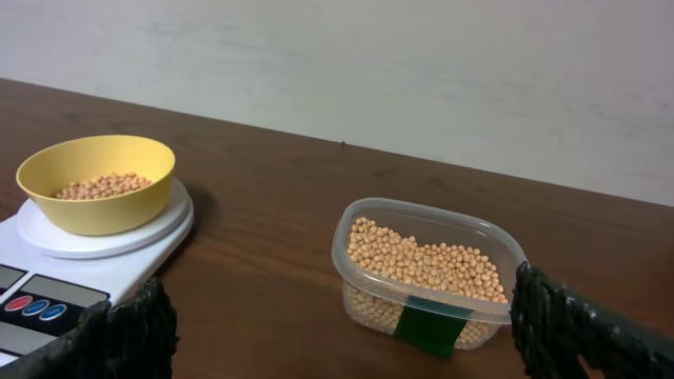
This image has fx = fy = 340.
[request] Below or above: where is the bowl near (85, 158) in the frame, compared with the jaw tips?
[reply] In the frame, the bowl near (85, 158) is above the jaw tips.
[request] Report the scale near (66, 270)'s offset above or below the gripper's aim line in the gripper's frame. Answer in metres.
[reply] Move 0.103 metres down.
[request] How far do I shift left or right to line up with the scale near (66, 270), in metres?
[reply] Roughly 0.217 metres to the left.
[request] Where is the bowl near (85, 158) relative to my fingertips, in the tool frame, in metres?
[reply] Shift 0.247 metres to the left, 0.042 metres down and 0.244 metres forward.
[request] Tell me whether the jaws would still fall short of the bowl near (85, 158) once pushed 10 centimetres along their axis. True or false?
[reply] true
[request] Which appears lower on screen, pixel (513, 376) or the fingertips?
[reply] Pixel (513, 376) is lower in the photo.
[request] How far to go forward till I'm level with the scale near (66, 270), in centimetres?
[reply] 14.8 centimetres or so.
